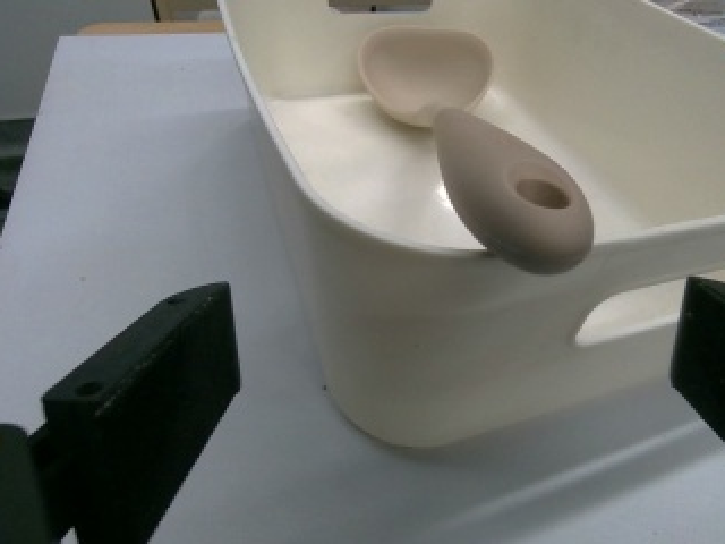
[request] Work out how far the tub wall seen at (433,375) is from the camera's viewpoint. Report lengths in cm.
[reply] Approximately 12.7 centimeters.
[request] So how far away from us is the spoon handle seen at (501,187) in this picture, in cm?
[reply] Approximately 8.1 centimeters.
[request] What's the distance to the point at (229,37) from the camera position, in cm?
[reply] Approximately 16.5 centimeters.
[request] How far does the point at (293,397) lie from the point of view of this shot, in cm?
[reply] Approximately 17.6 centimeters.
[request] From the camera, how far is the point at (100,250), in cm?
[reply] Approximately 22.6 centimeters.
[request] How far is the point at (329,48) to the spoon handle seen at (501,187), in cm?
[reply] Approximately 27.9 centimeters.
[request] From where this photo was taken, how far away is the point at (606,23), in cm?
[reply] Approximately 25.8 centimeters.
